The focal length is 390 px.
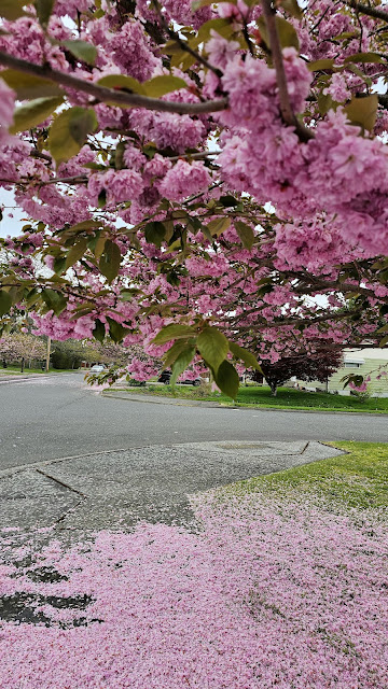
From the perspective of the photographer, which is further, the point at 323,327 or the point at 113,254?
the point at 323,327

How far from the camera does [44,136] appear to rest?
7.10 feet

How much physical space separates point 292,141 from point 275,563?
3286 mm

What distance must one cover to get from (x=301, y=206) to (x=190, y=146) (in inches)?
15.4

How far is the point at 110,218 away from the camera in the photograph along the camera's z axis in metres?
2.74

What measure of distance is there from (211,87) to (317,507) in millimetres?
4571

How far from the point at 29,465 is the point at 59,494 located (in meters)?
1.54

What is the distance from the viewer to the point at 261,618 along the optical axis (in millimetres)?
2492

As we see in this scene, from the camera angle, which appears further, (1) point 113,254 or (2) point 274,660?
(2) point 274,660

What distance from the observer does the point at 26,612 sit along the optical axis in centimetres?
247

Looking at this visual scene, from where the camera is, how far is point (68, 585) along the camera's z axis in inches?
109

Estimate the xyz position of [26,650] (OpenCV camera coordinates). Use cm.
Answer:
(-91, 167, 213)

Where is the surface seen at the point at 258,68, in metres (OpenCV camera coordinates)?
(0.11, -0.47, 0.66)

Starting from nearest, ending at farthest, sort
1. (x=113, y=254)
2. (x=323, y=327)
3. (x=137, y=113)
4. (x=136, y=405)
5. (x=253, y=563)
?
(x=137, y=113) → (x=113, y=254) → (x=253, y=563) → (x=323, y=327) → (x=136, y=405)

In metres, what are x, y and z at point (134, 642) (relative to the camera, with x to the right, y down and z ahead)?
(-0.34, 1.69, 2.22)

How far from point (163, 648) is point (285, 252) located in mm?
2223

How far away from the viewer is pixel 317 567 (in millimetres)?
3119

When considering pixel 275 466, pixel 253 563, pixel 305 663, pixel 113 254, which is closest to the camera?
pixel 113 254

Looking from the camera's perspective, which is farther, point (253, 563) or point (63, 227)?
point (253, 563)

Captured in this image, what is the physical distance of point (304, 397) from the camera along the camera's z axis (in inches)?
870

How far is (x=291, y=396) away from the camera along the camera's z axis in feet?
73.8

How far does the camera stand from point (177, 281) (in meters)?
2.74

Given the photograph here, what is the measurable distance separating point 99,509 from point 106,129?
12.7 feet
